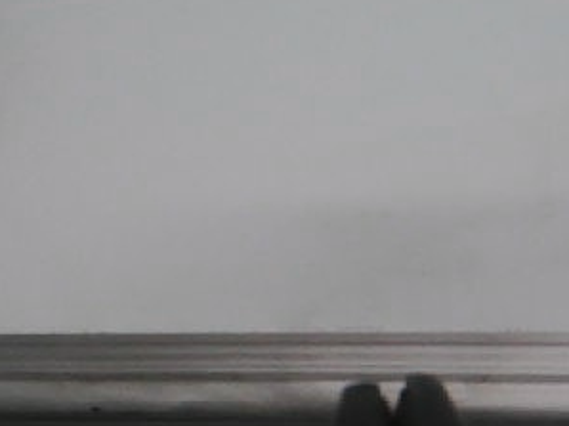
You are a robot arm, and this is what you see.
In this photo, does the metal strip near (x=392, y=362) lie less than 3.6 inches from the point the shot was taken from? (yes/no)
No.
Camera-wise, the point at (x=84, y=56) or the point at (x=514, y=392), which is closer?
The point at (x=514, y=392).
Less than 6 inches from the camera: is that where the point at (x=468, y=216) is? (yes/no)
No.
